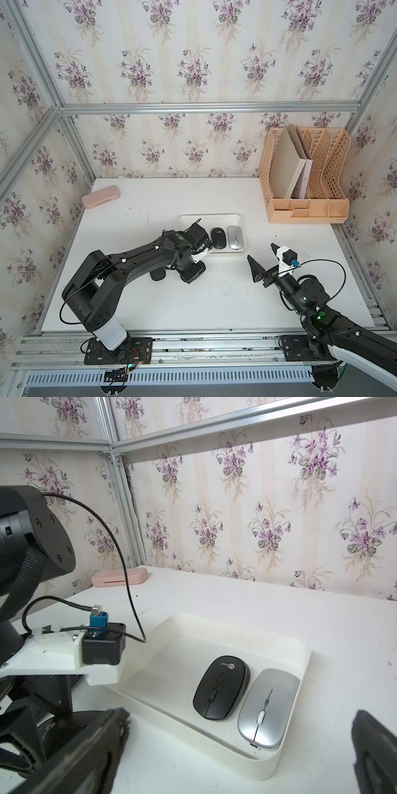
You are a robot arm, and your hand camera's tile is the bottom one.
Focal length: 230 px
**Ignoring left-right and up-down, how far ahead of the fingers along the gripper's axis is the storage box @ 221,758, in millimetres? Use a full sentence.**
The storage box @ 221,758 lies ahead of the gripper tips, along the gripper axis, by 83 millimetres.

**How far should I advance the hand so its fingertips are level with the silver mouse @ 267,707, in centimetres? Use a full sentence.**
Depth-wise, along the approach, the silver mouse @ 267,707 lies in front of the fingers by 13.5 centimetres.

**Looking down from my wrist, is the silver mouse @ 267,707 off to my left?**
No

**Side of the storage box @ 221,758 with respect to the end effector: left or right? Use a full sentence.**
The side of the gripper that the storage box @ 221,758 is on is the left.

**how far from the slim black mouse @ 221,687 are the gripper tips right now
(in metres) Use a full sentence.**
The slim black mouse @ 221,687 is located 0.230 metres from the end effector's fingertips.

